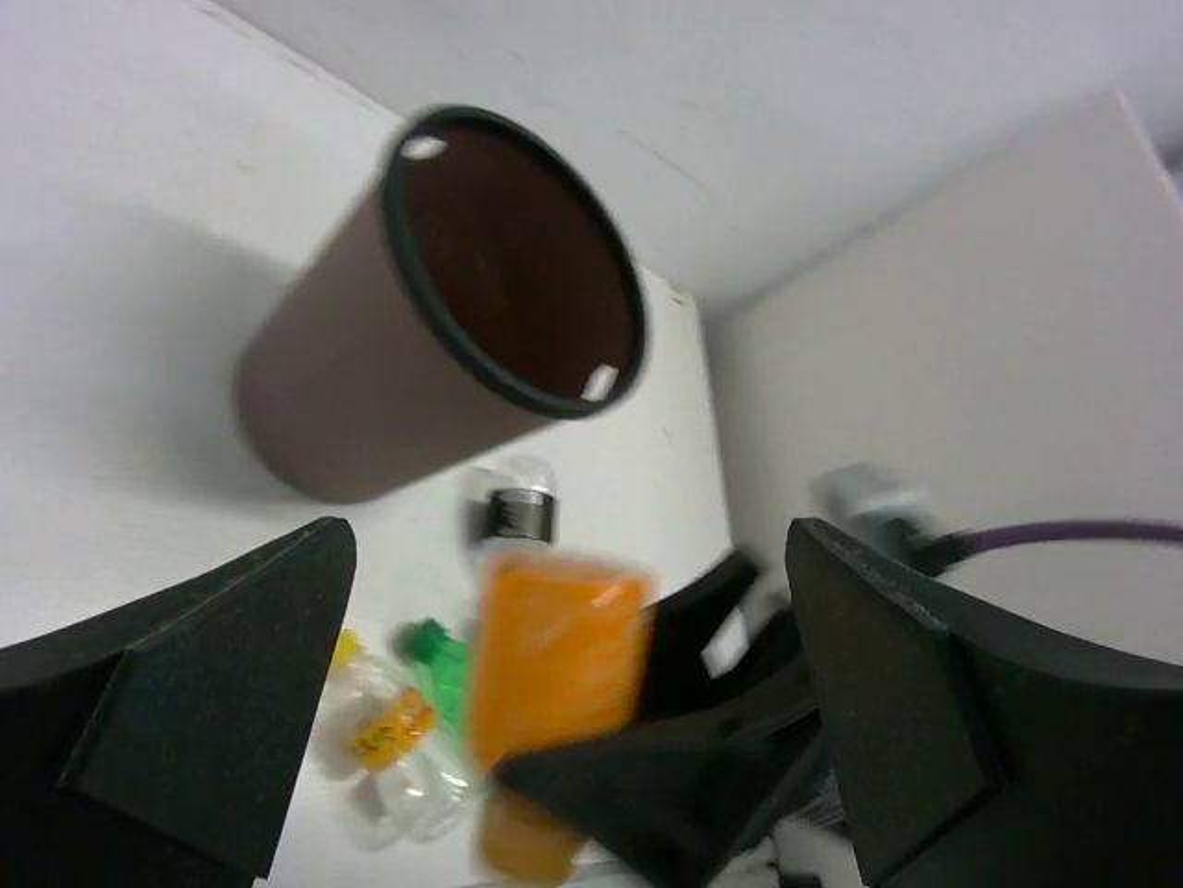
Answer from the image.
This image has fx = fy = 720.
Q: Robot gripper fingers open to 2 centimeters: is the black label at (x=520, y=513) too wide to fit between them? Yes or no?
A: yes
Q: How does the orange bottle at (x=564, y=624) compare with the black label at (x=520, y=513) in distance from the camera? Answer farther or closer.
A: closer
